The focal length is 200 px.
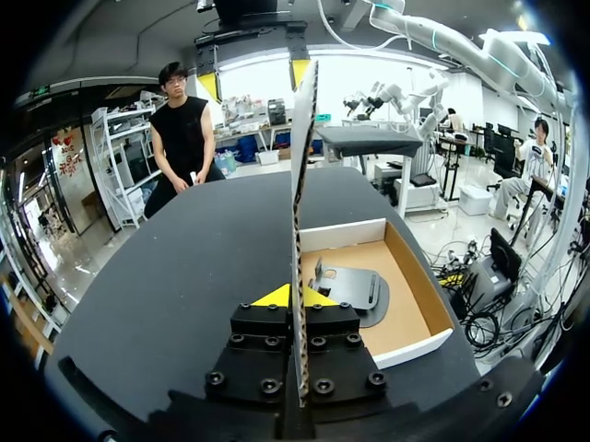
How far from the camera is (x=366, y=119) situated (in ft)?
11.41

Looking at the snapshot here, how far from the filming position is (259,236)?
0.34 metres

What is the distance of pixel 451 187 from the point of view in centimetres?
178.0

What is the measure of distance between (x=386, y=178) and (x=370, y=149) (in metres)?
0.81

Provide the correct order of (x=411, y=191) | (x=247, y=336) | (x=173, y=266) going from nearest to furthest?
(x=247, y=336), (x=173, y=266), (x=411, y=191)

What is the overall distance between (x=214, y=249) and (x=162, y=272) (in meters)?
0.11

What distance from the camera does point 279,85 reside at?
3.94 meters

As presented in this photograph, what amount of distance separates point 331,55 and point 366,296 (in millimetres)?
5119

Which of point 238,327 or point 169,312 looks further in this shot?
point 169,312

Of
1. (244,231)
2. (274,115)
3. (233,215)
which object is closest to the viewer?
(244,231)

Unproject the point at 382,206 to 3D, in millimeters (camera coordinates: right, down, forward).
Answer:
(180, -21, 384)

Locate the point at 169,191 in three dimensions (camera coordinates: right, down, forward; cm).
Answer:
(-82.8, -16.5, 106.5)

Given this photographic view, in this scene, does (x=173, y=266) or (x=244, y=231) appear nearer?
(x=173, y=266)

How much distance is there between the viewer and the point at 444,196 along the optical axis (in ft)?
5.69

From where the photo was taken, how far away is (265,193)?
1.693 feet

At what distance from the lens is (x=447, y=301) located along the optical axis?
6.56 inches

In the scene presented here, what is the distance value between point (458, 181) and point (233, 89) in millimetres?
5180

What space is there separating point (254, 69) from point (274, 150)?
7.355ft

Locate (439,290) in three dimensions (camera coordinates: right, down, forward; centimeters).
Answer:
(18.0, 9.4, 18.4)

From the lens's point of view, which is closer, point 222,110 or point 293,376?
point 293,376

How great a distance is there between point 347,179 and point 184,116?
1.16 meters

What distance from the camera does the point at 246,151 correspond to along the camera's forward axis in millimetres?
4275

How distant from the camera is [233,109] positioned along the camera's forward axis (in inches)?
167.13
